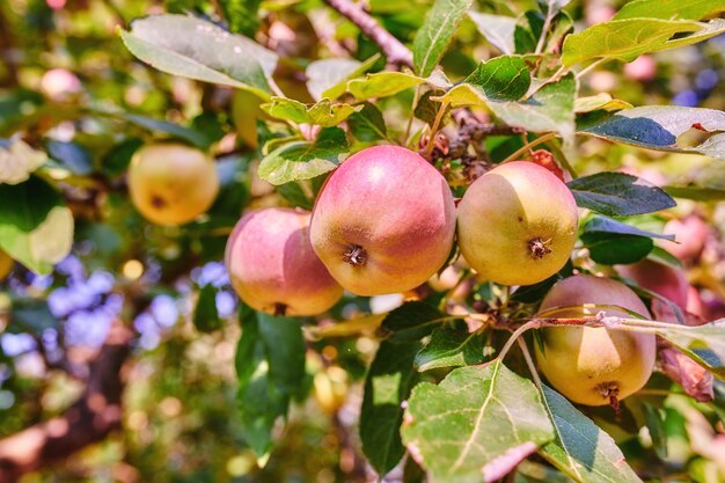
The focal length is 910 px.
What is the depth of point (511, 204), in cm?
33.0
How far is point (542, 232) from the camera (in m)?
0.330
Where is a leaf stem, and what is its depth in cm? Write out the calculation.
Pixel: (529, 146)
Edge pixels: (500, 162), (555, 133)
Span in the image = √((555 - 500)² + (162 - 133)²) = 62 px
Actual span ≈ 2.4 cm
Depth = focal length · actual span / span in the image = 910 · 2.4 / 62 = 35.2 cm
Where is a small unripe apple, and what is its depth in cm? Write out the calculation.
Pixel: (383, 221)
Edge pixels: (350, 291), (416, 153)
Span in the image = √((416 - 350)² + (291 - 153)²) = 153 px
Actual span ≈ 5.6 cm
Depth = focal length · actual span / span in the image = 910 · 5.6 / 153 = 33.3 cm
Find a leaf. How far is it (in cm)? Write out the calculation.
Pixel: (200, 52)
Edge pixels: (121, 30), (272, 72)
Span in the image = √((272 - 121)² + (72 - 30)²) = 157 px
Actual span ≈ 7.2 cm
Depth = focal length · actual span / span in the image = 910 · 7.2 / 157 = 41.7 cm
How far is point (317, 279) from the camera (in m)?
0.385
